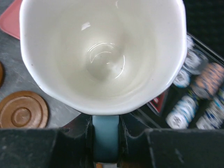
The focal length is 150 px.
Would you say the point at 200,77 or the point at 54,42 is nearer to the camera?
the point at 54,42

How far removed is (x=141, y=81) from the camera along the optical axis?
0.324 ft

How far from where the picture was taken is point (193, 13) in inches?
13.49

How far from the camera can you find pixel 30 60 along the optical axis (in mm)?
77

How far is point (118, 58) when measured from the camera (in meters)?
0.135

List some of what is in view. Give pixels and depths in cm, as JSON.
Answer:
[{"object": "light blue mug", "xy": [104, 52], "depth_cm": 13.6}]

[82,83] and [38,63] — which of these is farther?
[82,83]

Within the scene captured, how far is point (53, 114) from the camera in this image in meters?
0.321

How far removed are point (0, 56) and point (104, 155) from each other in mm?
381

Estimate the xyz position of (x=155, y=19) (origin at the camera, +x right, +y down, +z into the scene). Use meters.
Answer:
(0.026, -0.038, 0.090)

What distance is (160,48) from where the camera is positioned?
91 mm

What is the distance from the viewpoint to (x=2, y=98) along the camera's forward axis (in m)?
0.310

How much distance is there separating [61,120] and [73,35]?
24.9 centimetres

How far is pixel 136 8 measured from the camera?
0.094 metres

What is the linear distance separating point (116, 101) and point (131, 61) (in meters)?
0.046

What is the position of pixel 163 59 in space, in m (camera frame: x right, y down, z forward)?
(0.029, -0.014, 0.087)

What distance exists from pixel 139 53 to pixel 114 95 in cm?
3.6

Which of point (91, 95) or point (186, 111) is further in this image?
point (186, 111)
